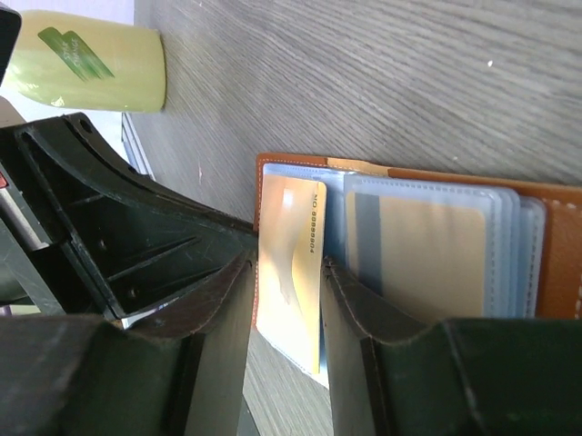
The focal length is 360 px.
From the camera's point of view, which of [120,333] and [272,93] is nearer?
[120,333]

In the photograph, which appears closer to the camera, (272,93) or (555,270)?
(555,270)

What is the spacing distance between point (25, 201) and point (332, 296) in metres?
0.13

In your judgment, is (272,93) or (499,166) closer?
(499,166)

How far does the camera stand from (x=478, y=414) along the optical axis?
33mm

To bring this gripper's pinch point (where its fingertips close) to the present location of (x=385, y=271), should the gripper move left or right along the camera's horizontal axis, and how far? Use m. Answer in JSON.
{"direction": "right", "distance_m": 0.034}

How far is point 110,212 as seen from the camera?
6.59 inches

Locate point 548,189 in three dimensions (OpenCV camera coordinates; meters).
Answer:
(0.059, -0.006, 0.081)

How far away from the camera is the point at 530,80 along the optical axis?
0.08m

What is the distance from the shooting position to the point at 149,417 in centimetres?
5.4

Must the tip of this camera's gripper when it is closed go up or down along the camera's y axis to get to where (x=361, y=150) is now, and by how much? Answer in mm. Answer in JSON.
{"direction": "up", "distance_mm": 43}

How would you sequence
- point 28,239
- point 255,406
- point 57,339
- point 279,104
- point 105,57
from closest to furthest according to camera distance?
point 57,339, point 28,239, point 279,104, point 255,406, point 105,57

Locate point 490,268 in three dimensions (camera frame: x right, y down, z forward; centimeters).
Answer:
(5.0, 1.3, 8.9)

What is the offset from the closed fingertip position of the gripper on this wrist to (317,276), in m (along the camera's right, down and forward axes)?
(0.013, 0.006, -0.002)

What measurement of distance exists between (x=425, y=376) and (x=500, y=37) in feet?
0.28

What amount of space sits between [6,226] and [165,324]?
0.12 m

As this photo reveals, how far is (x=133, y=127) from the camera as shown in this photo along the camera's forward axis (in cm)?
54.2

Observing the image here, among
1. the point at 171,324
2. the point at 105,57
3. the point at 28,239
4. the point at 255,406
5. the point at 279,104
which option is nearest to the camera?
the point at 171,324

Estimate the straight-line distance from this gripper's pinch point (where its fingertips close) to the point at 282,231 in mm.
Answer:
18

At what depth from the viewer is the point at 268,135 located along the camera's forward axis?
19.3 cm

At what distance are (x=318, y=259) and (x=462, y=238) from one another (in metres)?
0.06

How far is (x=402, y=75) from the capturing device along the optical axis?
115 mm

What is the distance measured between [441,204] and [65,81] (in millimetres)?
348

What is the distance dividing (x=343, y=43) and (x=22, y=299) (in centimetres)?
18.7

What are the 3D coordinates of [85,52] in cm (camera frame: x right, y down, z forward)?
(-18.6, -14.8, 31.6)

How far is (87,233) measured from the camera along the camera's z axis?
0.16m

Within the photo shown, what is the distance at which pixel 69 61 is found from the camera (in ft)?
1.02
